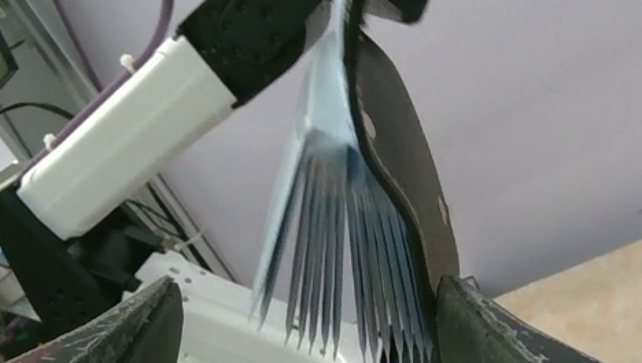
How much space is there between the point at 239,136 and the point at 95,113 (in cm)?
35.0

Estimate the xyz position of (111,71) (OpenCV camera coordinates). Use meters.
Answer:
(-0.251, -0.131, 0.718)

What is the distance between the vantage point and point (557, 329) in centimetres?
59.7

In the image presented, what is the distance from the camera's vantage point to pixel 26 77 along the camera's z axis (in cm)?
71.8

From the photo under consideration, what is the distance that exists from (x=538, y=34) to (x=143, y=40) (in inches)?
17.44

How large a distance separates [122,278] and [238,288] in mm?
86

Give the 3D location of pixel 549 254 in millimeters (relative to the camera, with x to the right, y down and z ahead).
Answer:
(284, 91, 730)

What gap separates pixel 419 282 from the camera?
14.4cm

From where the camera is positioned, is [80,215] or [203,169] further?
[203,169]

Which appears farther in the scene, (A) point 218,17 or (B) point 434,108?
(B) point 434,108

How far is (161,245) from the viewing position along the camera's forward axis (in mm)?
465

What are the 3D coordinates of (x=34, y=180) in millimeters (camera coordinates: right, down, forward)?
(-193, -1, 400)

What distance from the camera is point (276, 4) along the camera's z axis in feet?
1.02

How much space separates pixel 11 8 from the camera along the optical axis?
0.69 meters

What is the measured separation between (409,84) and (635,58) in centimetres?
24.0

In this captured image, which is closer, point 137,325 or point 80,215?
point 137,325

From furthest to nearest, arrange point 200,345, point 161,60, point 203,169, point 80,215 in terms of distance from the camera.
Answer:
1. point 203,169
2. point 200,345
3. point 80,215
4. point 161,60

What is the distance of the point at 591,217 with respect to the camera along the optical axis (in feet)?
2.31

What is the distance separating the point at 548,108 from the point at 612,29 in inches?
4.04

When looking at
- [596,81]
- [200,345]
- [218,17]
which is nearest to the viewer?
[218,17]

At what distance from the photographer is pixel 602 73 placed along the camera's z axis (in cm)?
64.2

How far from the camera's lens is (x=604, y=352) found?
53.7cm

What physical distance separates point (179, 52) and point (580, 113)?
48.9 cm
